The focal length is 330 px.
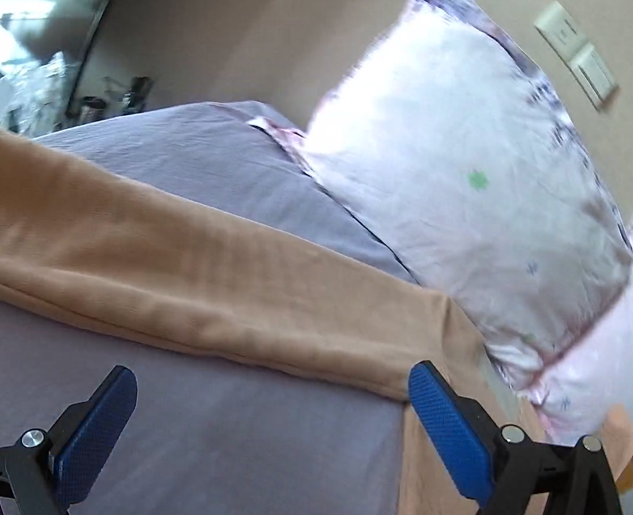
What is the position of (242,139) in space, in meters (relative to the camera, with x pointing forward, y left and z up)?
(0.344, 0.078, 0.132)

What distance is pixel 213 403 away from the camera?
0.143 metres

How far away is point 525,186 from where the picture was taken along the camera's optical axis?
322mm

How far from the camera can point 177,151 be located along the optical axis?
0.249m

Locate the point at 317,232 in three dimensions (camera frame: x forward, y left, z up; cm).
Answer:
(30.9, -0.1, 2.3)

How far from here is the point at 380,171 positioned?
340mm

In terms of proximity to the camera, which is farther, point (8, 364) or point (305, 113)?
point (305, 113)

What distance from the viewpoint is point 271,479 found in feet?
0.441

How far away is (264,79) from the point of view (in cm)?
45.6

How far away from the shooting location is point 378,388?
0.212 metres

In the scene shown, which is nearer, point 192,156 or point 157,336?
point 157,336

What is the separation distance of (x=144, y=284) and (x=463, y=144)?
13.01 inches

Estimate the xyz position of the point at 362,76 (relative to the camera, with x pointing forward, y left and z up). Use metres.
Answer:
(0.329, -0.057, 0.201)

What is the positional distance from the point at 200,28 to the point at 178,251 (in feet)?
1.517

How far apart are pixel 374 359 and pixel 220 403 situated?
10.8 cm

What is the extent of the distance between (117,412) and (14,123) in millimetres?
495

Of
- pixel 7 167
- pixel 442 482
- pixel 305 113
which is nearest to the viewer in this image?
pixel 7 167

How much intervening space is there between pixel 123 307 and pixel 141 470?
2.86 inches

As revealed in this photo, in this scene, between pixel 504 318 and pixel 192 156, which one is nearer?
pixel 192 156

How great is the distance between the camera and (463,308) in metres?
0.379

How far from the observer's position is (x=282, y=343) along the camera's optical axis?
0.179 meters

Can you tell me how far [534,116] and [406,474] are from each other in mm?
400

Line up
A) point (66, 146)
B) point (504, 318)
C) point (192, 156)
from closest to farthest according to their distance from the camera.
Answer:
point (66, 146) < point (192, 156) < point (504, 318)
